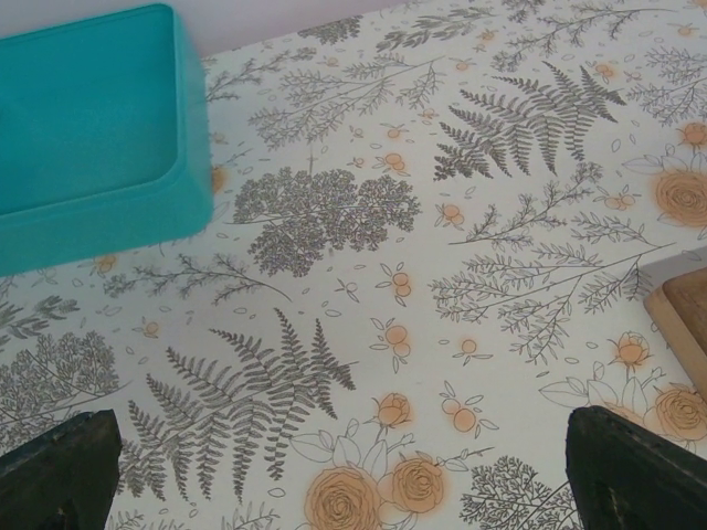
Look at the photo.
[request] Point (677,304) closer than point (88,170)?
[reply] yes
[request] From the camera, how far is point (621,378), in cm?
[reply] 26.8
[request] How far does point (207,50) lie from the point of view of this shot, in cm?
[reply] 41.5
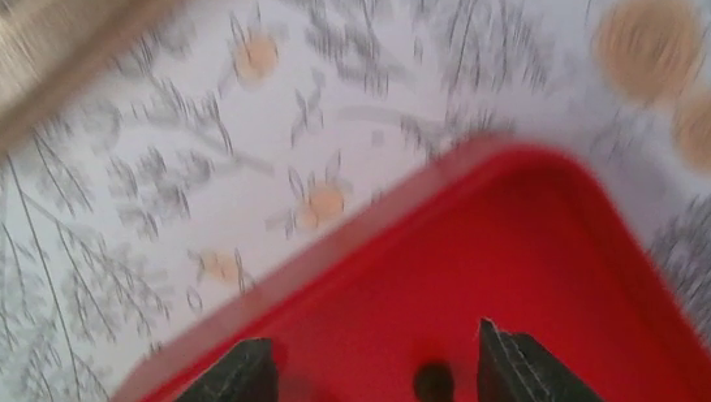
[request] Point (455,169) closer than point (541,372)?
[reply] no
[request] From the camera, how far is point (44,223), in cm?
[reply] 20.5
[request] How far does point (343,143) lie from the point of view of this shot, in cm?
[reply] 20.0
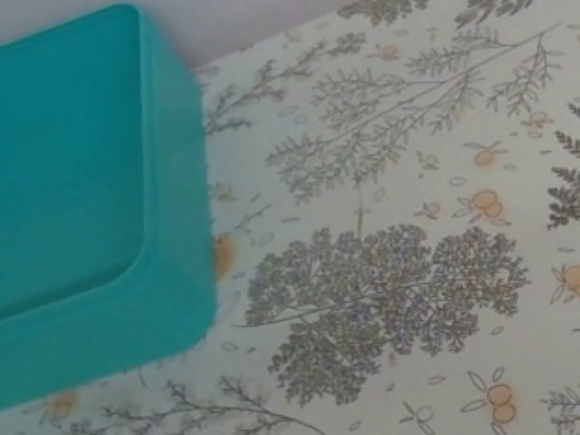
[request] Point (86,352) closer than point (210,103)?
[reply] yes
[request] From the camera, how far is point (197,276), in cm?
[reply] 37.4
[request] How far does point (463,409) lie from the point of view of this shot, in cm?
[reply] 31.2
